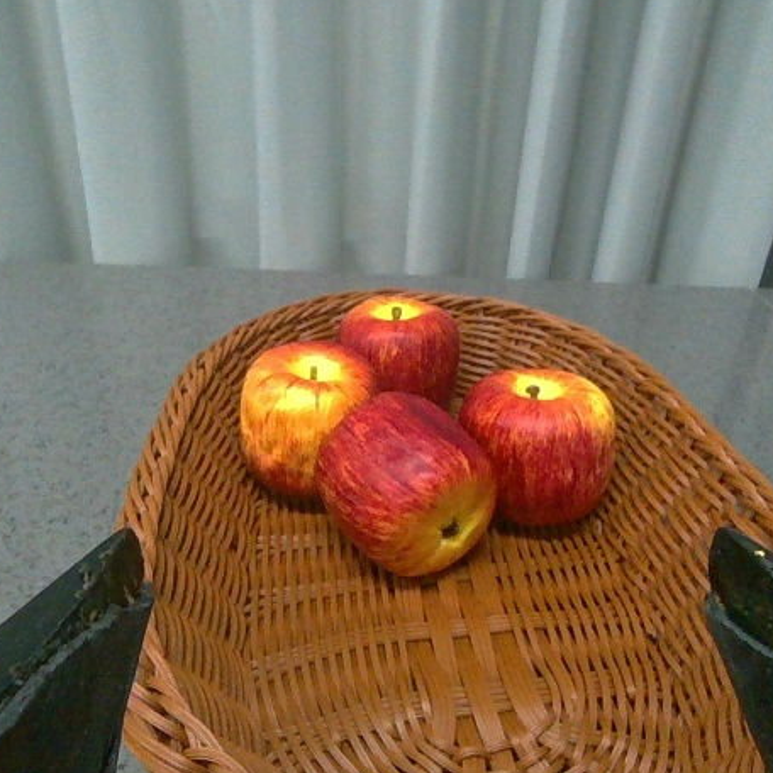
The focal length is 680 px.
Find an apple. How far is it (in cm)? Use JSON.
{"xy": [409, 489], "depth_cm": 25.2}
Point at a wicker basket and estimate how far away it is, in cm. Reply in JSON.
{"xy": [551, 665], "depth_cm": 25.1}
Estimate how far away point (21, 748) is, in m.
0.067
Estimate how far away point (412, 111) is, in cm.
59.7
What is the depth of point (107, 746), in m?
0.087
